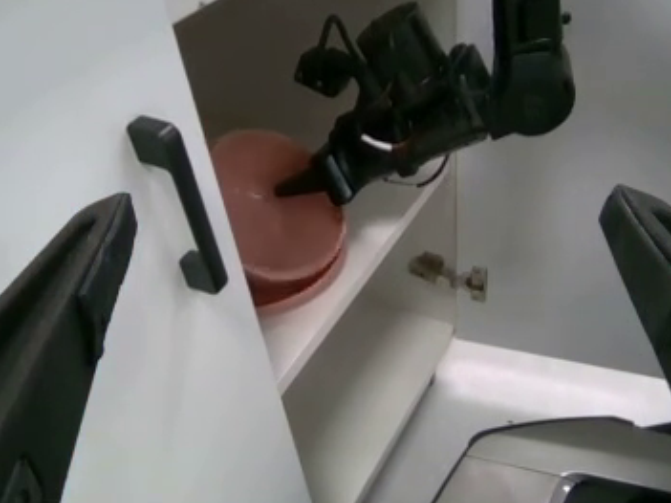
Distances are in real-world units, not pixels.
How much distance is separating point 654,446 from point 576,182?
0.28 meters

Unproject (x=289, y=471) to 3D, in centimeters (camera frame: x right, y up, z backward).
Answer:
(-3.7, -17.4, -49.3)

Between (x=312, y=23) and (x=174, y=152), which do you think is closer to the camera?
(x=174, y=152)

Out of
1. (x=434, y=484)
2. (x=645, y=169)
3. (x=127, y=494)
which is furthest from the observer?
(x=434, y=484)

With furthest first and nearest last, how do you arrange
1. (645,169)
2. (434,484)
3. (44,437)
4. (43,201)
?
(434,484) > (645,169) > (43,201) > (44,437)

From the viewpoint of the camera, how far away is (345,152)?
0.56 m

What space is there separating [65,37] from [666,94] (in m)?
0.57

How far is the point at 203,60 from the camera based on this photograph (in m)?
0.82

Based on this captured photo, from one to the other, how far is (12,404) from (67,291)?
22mm

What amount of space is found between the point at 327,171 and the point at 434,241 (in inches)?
11.37

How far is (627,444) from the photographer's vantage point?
608mm

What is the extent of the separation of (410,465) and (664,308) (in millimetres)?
814

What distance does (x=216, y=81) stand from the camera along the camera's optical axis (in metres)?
0.83

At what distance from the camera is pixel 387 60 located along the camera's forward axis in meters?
0.52

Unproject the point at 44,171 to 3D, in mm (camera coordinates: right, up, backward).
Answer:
(-108, 30, -231)

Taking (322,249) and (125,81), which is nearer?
(125,81)

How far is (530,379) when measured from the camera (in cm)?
96.5

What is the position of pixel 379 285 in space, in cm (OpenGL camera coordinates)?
(6.2, -4.9, -90.0)

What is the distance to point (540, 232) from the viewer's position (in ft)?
2.46

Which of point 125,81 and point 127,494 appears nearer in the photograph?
point 125,81

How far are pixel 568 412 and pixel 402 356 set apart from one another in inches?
10.71

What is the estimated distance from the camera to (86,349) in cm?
10.4

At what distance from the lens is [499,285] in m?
0.82
